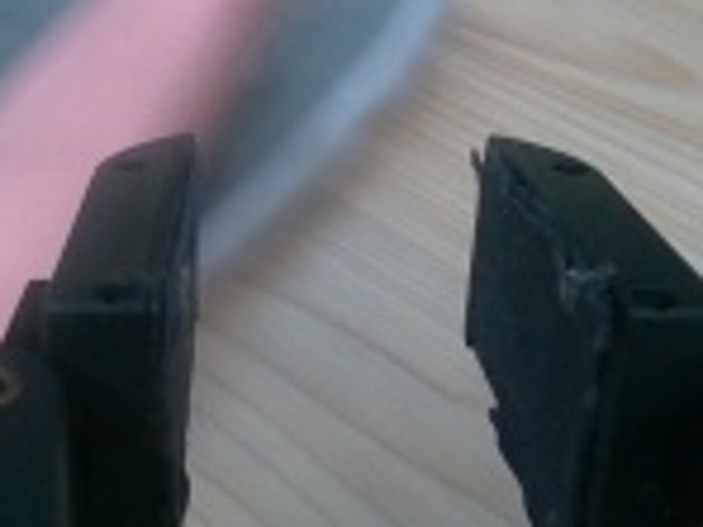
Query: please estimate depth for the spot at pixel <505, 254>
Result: 10 centimeters
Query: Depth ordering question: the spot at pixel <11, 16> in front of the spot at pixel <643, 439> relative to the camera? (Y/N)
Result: N
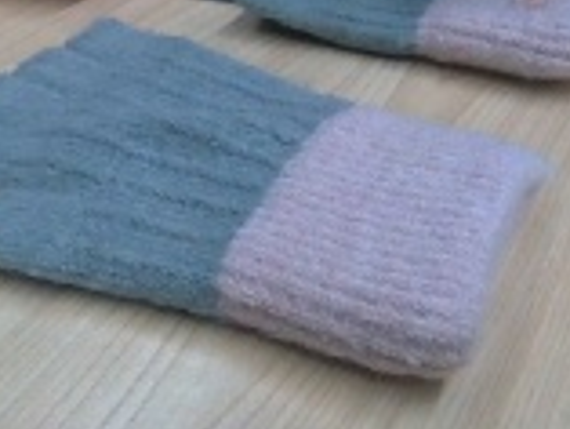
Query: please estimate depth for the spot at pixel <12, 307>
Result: 18 centimeters
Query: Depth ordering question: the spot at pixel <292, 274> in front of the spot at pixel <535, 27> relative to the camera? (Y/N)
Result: Y
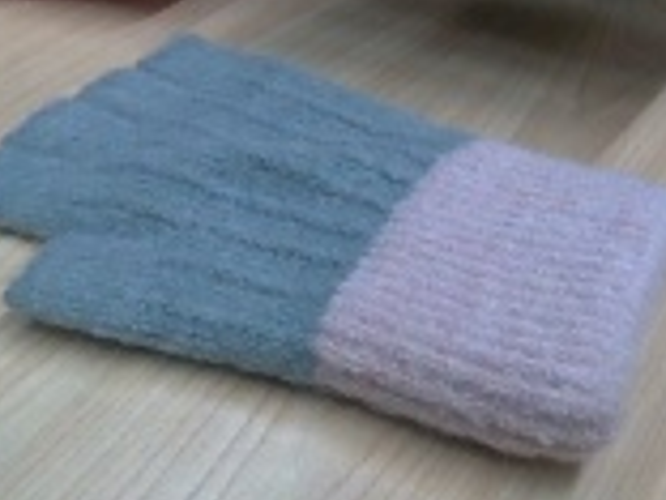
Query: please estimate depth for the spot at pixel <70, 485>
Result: 16 centimeters
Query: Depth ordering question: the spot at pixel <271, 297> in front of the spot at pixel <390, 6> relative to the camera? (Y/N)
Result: Y
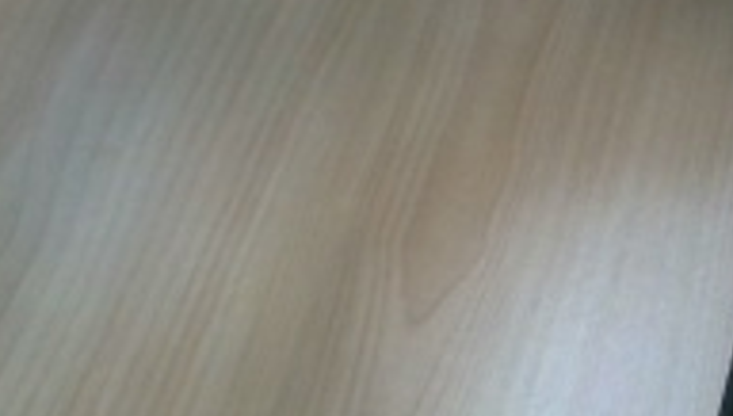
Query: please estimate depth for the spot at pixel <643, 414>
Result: 24 centimeters
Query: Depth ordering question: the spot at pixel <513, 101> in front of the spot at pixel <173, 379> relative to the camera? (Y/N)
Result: N
